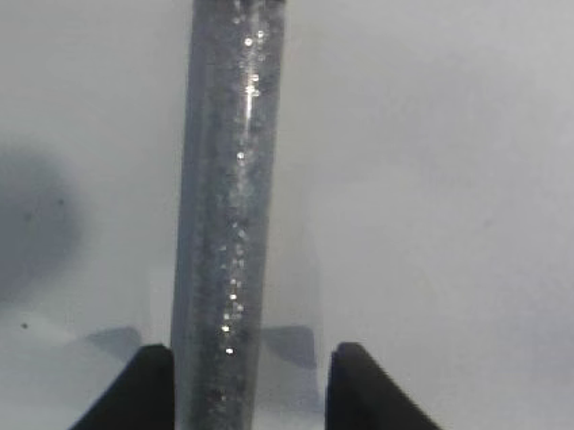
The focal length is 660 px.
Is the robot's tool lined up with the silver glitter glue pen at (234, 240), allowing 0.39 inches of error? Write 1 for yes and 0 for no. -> 0
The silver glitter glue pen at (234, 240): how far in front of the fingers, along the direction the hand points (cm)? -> ~1.6 centimeters
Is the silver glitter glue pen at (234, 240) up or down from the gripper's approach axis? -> up
